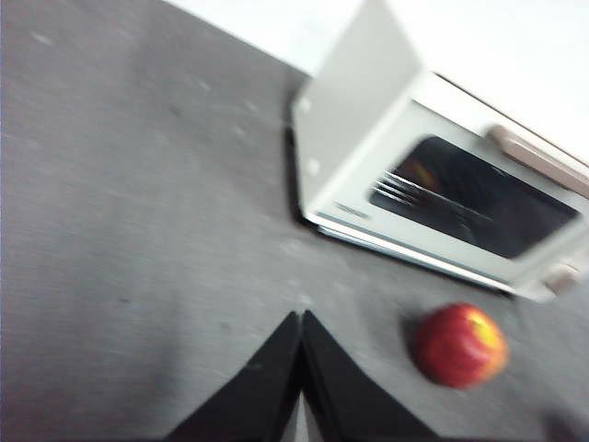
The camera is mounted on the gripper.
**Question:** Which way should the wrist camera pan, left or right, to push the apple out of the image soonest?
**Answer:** left

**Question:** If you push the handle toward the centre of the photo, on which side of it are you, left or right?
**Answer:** right

